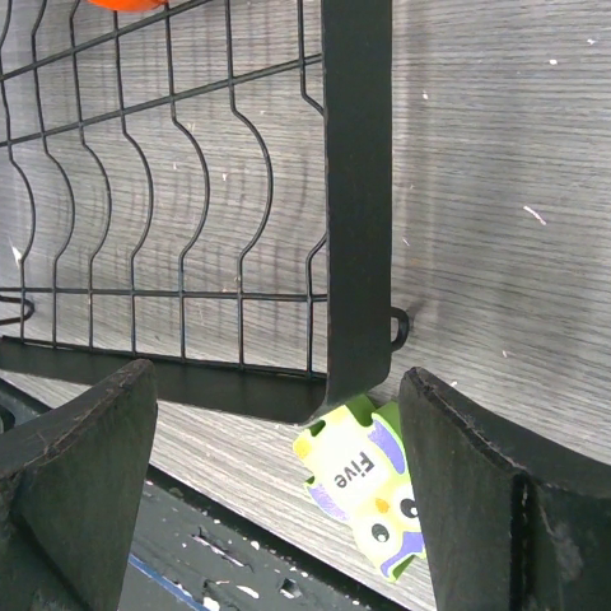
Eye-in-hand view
<question>From the tips of the fingers, how far is it to the dish rack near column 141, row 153? No need to be exact.</question>
<answer>Around 195 mm, I'd say.</answer>
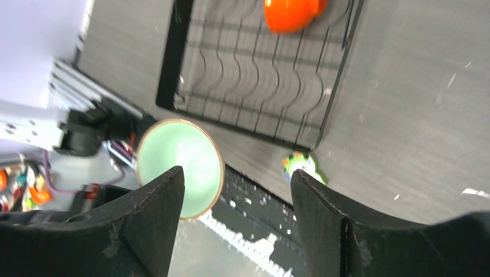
<question>From the tips of the fingers, how far is it to the glossy orange bowl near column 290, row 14? No need to be exact.</question>
<answer>Around 250 mm, I'd say.</answer>
